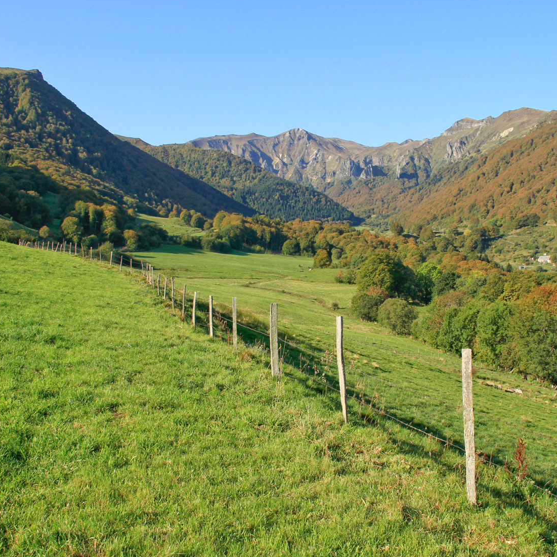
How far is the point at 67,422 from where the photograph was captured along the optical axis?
23.3 feet

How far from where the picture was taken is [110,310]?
17415 mm

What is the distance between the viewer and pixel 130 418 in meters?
7.47

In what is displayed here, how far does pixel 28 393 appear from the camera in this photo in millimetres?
7884

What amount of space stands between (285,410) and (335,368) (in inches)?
433

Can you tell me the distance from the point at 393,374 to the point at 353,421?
61.9ft

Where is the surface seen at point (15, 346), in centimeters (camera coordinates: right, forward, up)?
(-717, 1039, -187)

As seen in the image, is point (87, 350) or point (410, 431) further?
point (87, 350)

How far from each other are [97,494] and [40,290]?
1713 centimetres

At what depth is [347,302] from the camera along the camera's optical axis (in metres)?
76.7

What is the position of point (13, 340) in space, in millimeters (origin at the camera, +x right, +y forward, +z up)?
(-7576, 10906, -1793)

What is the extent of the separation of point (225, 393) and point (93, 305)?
11.4 metres

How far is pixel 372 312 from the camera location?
241 ft

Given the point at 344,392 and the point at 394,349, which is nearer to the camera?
the point at 344,392

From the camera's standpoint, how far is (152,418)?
7.57 metres

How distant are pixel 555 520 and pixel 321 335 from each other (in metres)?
27.4

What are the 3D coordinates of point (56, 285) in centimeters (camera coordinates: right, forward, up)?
(-1257, 2164, -42)

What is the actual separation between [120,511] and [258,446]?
2.65 metres

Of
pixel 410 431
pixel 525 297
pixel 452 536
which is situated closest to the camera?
pixel 452 536

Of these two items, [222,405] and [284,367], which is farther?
[284,367]

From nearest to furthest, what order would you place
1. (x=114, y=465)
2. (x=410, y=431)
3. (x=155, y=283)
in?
1. (x=114, y=465)
2. (x=410, y=431)
3. (x=155, y=283)

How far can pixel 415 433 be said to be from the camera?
9408 mm

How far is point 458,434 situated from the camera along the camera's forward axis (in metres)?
14.5
